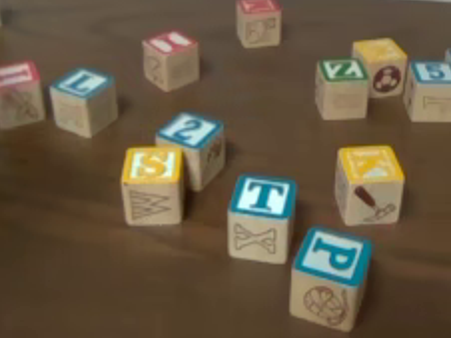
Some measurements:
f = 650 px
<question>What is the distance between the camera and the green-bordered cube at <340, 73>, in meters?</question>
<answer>Roughly 0.422 meters</answer>
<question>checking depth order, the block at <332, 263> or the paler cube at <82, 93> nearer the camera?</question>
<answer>The block</answer>
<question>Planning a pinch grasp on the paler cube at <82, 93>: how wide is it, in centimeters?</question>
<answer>Roughly 3.9 centimeters</answer>
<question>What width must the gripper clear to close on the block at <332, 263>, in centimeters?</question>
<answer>Roughly 3.1 centimeters</answer>
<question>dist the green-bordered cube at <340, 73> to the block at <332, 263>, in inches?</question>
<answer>Roughly 6.6 inches</answer>
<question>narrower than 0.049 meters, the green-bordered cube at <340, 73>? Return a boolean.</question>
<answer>True</answer>
